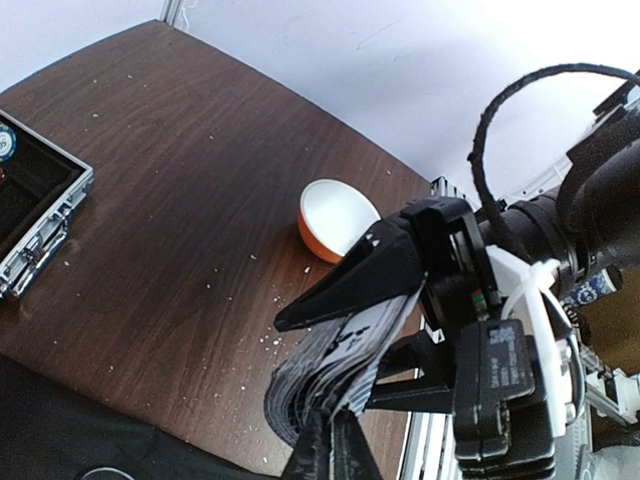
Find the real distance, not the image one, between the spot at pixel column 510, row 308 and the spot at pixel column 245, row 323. 27.8 centimeters
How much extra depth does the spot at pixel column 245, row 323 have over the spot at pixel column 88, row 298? 6.9 centimeters
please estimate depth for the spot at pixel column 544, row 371 6.7 centimeters
